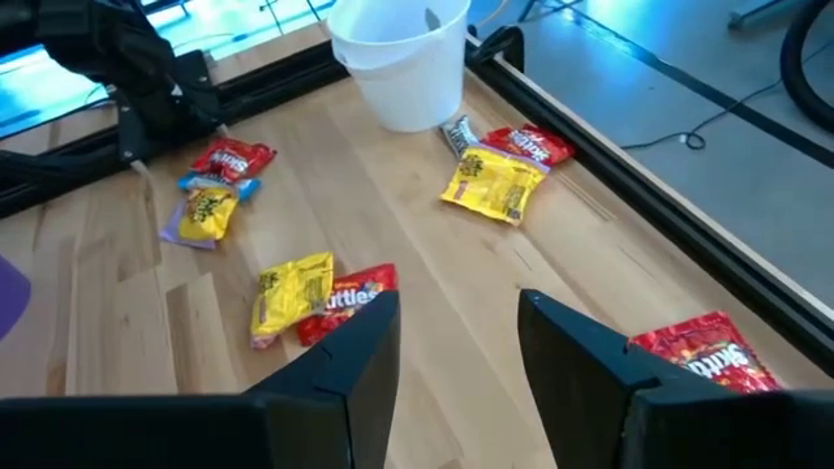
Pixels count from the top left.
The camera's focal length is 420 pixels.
**Question:** Determine the vertical component, in the gripper camera image, of the white bucket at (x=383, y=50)'s offset from the gripper's pointing line. (in centimeters)
**Answer:** 7.9cm up

**Question:** left or right to line up w/ the white bucket?
**Answer:** Left

**Question:** Which is in closer range of the fingertips, the yellow candy pouch at (x=213, y=202) or the yellow candy pack at (x=296, y=284)?
**Answer:** The yellow candy pack

**Question:** Is the gripper going to be short of the white bucket even after moving 70cm in the direction it points? (Y/N)
**Answer:** N

